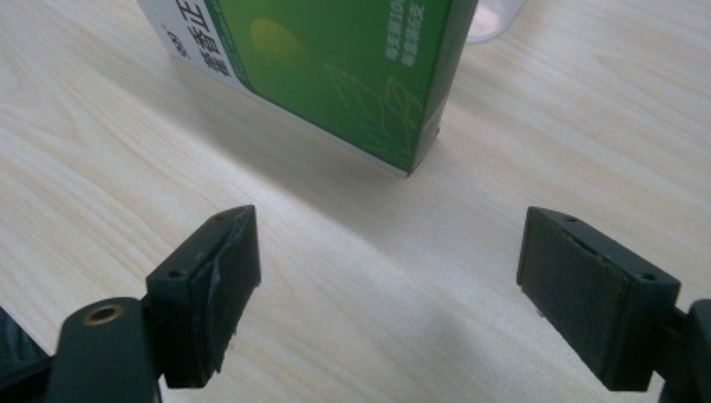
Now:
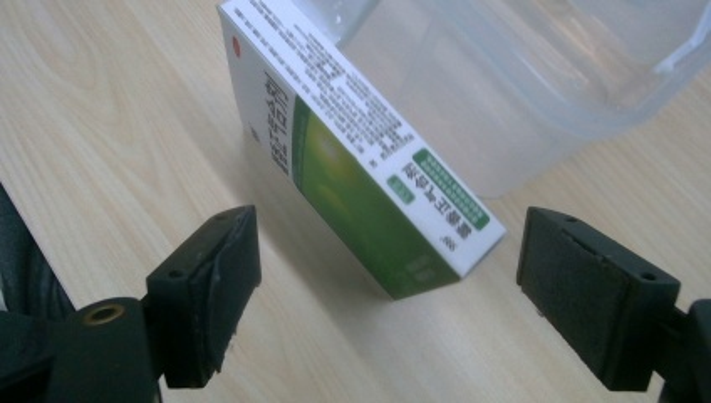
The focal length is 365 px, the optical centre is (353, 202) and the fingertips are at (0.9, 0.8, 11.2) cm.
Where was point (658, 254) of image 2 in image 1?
out of view
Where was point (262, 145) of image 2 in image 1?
[193, 60]
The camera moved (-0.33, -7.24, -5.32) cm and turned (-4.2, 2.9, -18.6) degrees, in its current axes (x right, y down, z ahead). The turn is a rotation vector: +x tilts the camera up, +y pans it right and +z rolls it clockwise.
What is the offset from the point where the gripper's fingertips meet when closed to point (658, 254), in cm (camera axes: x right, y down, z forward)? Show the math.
Same point in image 1: out of view, so can't triangulate
Depth ≈ 25.6 cm
Right of the camera ≈ 21.6 cm
Down from the camera ≈ 3.7 cm
From the fingertips = (right, down, depth) - fingertips = (21.6, 3.7, 25.6) - (0.9, 0.8, 11.2) = (20.7, 2.9, 14.4) cm
Between the fingers? no
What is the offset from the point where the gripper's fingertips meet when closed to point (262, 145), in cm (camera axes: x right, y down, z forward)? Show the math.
Same point in image 1: (193, 60)
Lens distortion: small
Without the rotation = (193, 60) rotated by (4.2, -2.9, 18.6) degrees = (226, -25)
Shift in y = -25 - 145 = -170 px
Pixels from centre = -25 - 202 = -227 px
Depth = (focal length · move down - pixels from centre · move ahead) / shift = (365 · (-7.24) - (-227) · (-5.32)) / (-170) = (-2642.6 - 1207.64) / (-170) = -3850.24 / (-170) = 22.6 cm
Right of the camera = (x - centre x) · depth / focal length = (262 - 353) · 22.6 / 365 = -5.6 cm
Down from the camera = (y - centre y) · depth / focal length = (145 - 202) · 22.6 / 365 = -3.5 cm
From the fingertips = (right, down, depth) - fingertips = (-5.6, -3.5, 22.6) - (0.9, 0.8, 11.2) = (-6.5, -4.3, 11.4) cm
Between the fingers? no
